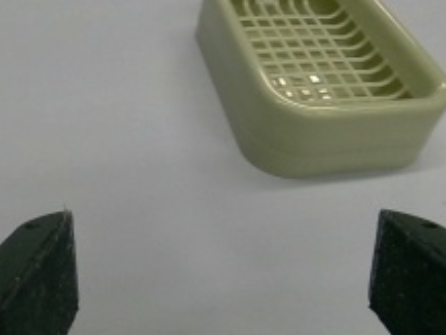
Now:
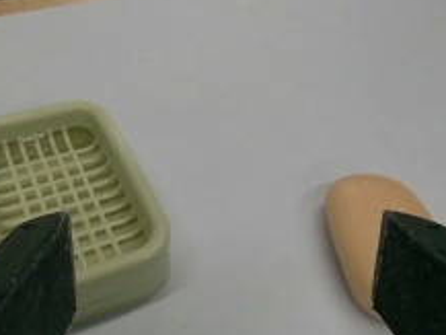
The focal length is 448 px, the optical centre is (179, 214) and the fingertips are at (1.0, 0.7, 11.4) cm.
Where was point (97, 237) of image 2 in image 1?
[353, 90]
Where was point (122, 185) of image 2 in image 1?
[378, 51]
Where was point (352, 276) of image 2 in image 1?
out of view
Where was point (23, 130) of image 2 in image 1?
out of view
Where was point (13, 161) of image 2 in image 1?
[253, 13]
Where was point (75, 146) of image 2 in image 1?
[315, 12]
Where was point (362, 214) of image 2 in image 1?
out of view
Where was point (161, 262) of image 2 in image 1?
[427, 123]
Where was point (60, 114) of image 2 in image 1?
out of view
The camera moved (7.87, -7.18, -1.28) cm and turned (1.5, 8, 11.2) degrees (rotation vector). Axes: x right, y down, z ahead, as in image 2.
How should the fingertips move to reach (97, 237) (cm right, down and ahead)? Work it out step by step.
Match in image 1: (353, 90)
Lens distortion: small
Corrected for the turn = (353, 90) rotated by (-1.5, -8, -11.2) degrees = (259, 83)
Disparity in x = 259 - 97 = 162 px
Pixels from centre = 259 - 179 = 80 px
Depth = (focal length × move right - pixels from centre × move ahead) / disparity = (448 × 7.87 - 80 × (-1.28)) / 162 = (3525.76 - (-102.4)) / 162 = 3628.16 / 162 = 22.4 cm
Right of the camera = (x - centre x) × depth / focal length = (97 - 179) × 22.4 / 448 = -4.1 cm
Down from the camera = (y - centre y) × depth / focal length = (237 - 214) × 22.4 / 448 = 1.1 cm
From the fingertips = (right, down, depth) - fingertips = (-4.1, 1.1, 22.4) - (1.0, 0.7, 11.4) = (-5.1, 0.4, 11.0) cm
Is that point where the fingertips would close? no
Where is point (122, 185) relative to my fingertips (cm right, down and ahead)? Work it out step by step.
Match in image 1: (378, 51)
Lens distortion: small
Corrected for the turn = (378, 51) rotated by (-1.5, -8, -11.2) degrees = (274, 43)
Disparity in x = 274 - 122 = 152 px
Pixels from centre = 274 - 179 = 95 px
Depth = (focal length × move right - pixels from centre × move ahead) / disparity = (448 × 7.87 - 95 × (-1.28)) / 152 = (3525.76 - (-121.6)) / 152 = 3647.36 / 152 = 24.0 cm
Right of the camera = (x - centre x) × depth / focal length = (122 - 179) × 24.0 / 448 = -3.1 cm
Down from the camera = (y - centre y) × depth / focal length = (185 - 214) × 24.0 / 448 = -1.6 cm
From the fingertips = (right, down, depth) - fingertips = (-3.1, -1.6, 24.0) - (1.0, 0.7, 11.4) = (-4.1, -2.3, 12.6) cm
Is that point where the fingertips would close? no
